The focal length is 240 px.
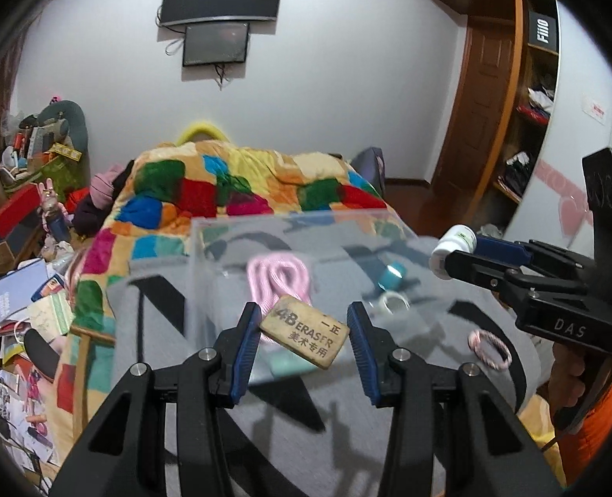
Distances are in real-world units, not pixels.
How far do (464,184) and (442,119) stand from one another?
0.702 m

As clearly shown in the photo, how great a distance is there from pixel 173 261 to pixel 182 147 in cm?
45.2

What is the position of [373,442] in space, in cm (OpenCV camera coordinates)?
(5.7, 16.4, 14.9)

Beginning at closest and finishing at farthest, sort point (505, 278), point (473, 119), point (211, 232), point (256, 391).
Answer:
point (505, 278)
point (256, 391)
point (211, 232)
point (473, 119)

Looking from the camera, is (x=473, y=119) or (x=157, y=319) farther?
(x=473, y=119)

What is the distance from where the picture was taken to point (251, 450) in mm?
136

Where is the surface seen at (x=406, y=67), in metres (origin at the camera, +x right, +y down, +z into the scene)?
(0.821, -1.486, 1.435)

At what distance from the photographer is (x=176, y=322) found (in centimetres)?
21.7

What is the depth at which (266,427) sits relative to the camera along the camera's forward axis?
155mm

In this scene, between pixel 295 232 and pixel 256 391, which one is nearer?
pixel 256 391

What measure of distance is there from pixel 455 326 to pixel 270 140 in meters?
1.655

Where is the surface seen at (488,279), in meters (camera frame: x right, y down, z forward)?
(0.106, 0.018, 0.110)

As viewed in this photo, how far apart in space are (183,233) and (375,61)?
180.1 cm

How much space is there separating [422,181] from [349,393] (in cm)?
259.8

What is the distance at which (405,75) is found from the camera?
1.491 m

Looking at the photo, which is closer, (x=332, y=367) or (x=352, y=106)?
(x=332, y=367)

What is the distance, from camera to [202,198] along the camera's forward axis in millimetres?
641

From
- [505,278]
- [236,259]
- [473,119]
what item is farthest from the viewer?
[473,119]

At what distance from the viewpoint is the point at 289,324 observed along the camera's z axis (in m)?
0.111

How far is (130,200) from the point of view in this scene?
53.7 centimetres

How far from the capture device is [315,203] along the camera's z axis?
2.463 ft

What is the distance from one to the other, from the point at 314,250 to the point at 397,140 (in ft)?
6.683

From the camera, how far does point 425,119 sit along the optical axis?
6.019 ft
